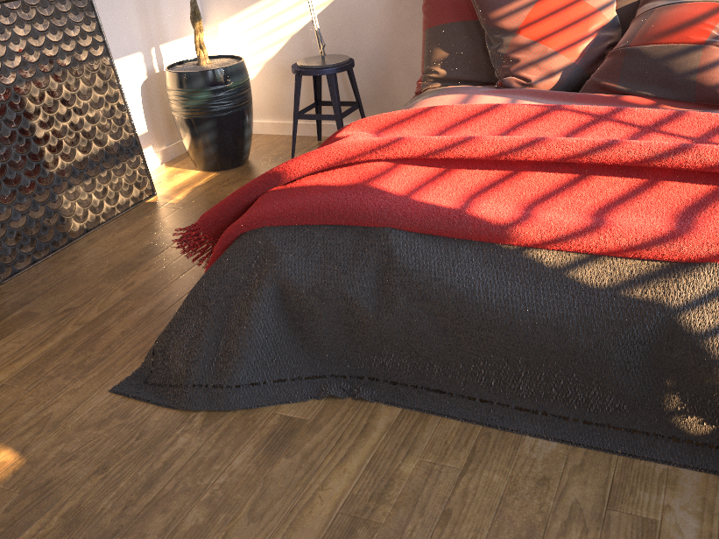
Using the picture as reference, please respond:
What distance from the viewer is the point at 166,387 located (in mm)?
2269

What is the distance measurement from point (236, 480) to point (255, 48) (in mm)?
3213

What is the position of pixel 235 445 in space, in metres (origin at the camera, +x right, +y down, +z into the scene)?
(-0.33, 0.47, 2.04)

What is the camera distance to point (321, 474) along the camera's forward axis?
1907 millimetres

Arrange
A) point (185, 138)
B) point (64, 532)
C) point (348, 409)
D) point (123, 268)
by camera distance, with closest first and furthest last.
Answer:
point (64, 532) → point (348, 409) → point (123, 268) → point (185, 138)

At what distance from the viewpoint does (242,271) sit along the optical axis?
7.29 feet

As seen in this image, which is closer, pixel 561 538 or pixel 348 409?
pixel 561 538

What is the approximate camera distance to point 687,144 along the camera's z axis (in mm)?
1936

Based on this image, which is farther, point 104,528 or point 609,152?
point 609,152

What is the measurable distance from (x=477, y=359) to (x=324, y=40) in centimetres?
283

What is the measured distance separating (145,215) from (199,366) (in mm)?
1646

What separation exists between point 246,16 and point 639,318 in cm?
338

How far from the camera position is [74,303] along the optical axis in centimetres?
289

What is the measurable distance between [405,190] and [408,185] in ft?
0.10

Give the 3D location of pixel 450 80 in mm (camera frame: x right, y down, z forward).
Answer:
(386, -804, 3320)

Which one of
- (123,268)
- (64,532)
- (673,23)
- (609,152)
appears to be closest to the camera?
(64,532)

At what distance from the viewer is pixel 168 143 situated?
4429mm

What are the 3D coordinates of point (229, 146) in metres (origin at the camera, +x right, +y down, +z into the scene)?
(-0.69, -0.65, 4.09)

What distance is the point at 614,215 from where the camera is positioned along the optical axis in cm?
193

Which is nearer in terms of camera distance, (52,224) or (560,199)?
(560,199)

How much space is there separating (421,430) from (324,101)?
8.90 feet

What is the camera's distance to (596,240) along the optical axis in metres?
1.86

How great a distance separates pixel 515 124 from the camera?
237cm
